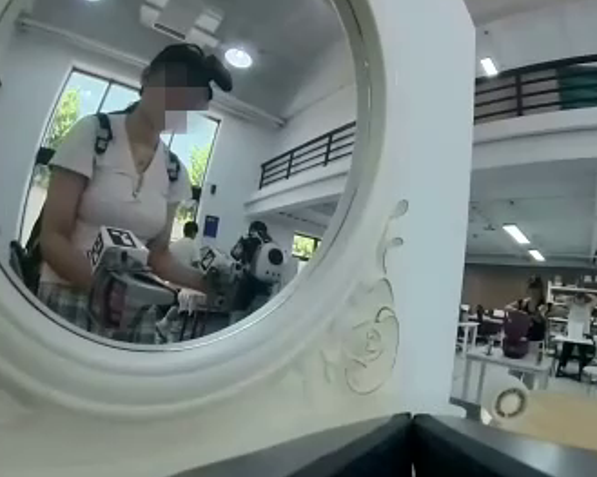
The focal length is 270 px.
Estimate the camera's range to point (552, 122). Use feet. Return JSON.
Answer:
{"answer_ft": 5.6}
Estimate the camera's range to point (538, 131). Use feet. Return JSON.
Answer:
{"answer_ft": 6.0}
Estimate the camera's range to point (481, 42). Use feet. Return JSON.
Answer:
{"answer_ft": 10.1}
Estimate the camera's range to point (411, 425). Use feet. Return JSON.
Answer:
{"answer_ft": 0.3}
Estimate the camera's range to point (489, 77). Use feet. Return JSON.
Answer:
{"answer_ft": 8.6}
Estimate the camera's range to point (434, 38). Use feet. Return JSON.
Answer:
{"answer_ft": 1.7}
